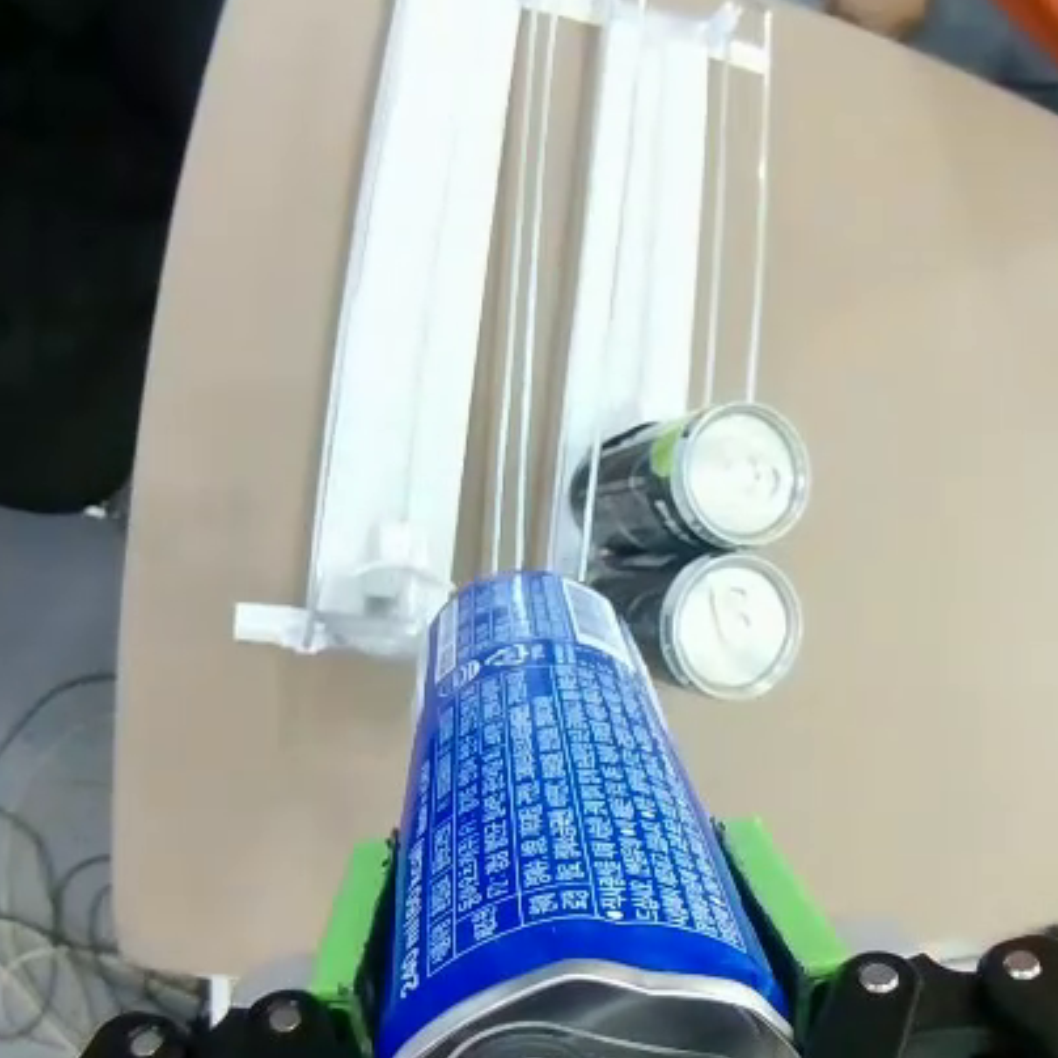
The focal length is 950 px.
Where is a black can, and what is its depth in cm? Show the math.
Location: (716, 619)
Edge pixels: (695, 561), (702, 691)
Apparent size = √((702 − 695)² + (691 − 561)²) = 130 px
True size ≈ 4.8 cm
Depth = focal length × true size ÷ apparent size = 950 × 4.8 ÷ 130 = 35.1 cm
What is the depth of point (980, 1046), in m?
0.085
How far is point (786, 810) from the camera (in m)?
0.516
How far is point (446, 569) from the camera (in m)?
0.461
